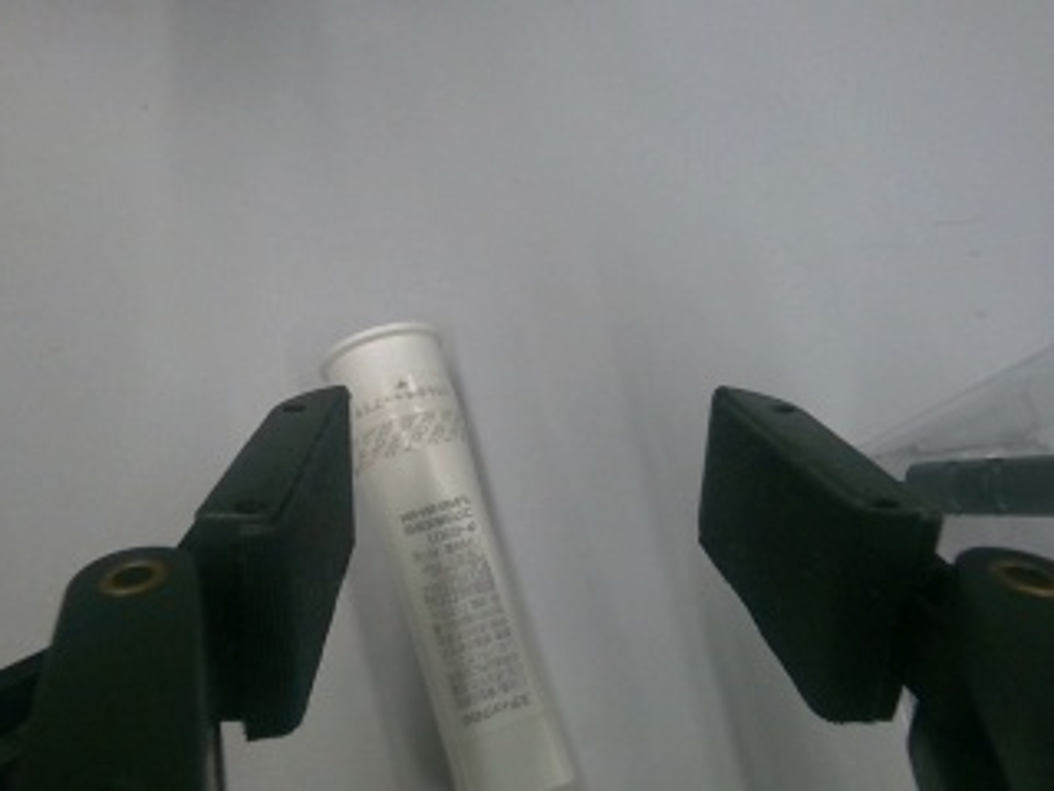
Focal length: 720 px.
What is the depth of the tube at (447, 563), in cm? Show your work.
Actual size ~ 1.9 cm
Endpoints: (401, 578), (502, 547)
Apparent size = sqrt((502 - 401)**2 + (578 - 547)**2) = 106 px
Distance = focal length * actual size / apparent size = 720 * 1.9 / 106 = 12.9 cm
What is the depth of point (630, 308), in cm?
17.9
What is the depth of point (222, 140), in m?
0.18
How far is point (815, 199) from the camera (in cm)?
20.0
